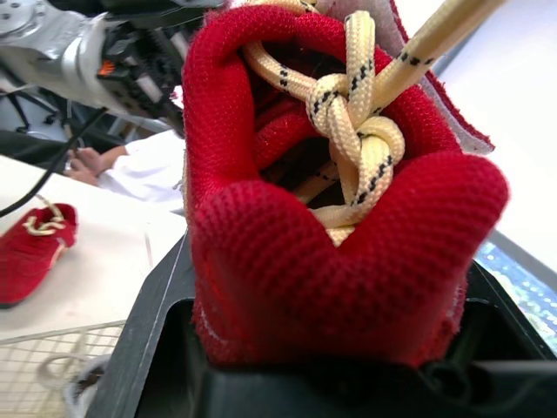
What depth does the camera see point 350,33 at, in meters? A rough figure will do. 0.06 m.
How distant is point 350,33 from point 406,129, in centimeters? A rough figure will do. 2 cm.
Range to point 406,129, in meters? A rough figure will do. 0.06 m.
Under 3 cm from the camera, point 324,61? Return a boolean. False
